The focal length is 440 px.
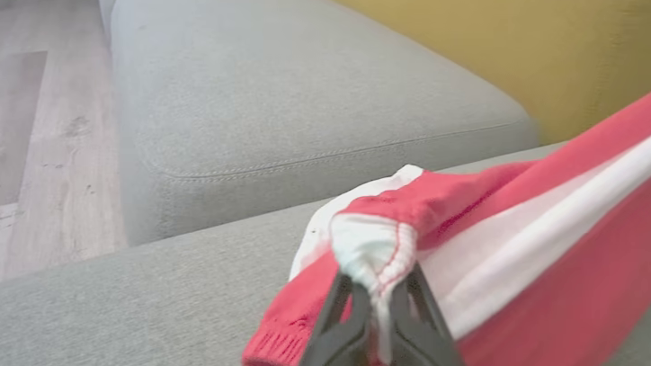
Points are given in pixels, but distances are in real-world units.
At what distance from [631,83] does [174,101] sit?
0.64m

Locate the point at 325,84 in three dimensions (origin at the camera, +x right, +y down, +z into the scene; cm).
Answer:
(0.1, -13.2, 61.8)

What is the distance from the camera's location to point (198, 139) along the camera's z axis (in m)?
0.51

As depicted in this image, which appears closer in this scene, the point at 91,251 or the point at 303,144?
the point at 303,144

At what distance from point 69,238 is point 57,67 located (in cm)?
111.6

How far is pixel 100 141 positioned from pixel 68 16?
1.53 metres

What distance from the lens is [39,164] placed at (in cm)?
116.0

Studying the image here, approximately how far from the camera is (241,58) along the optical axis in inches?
27.45

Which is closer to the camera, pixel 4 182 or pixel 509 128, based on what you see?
pixel 509 128

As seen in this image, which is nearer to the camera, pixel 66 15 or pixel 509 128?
pixel 509 128

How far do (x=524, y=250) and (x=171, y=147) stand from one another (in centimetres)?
45.8

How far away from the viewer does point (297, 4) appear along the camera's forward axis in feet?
3.61

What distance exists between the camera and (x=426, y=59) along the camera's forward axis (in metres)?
0.76

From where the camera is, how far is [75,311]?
263 mm

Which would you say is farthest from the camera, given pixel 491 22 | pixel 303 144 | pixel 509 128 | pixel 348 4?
pixel 348 4

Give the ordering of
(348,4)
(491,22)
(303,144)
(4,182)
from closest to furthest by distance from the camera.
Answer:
1. (303,144)
2. (491,22)
3. (4,182)
4. (348,4)

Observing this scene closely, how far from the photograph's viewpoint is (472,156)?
58.8 cm

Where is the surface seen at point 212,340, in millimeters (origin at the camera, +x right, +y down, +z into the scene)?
(-59, 84, 234)

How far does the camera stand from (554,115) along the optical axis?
2.223ft

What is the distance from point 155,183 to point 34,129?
3.446ft

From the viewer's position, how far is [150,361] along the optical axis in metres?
0.22

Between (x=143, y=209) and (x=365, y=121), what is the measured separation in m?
0.27

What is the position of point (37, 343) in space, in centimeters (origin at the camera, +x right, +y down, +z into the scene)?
(-15.3, 8.5, 24.1)
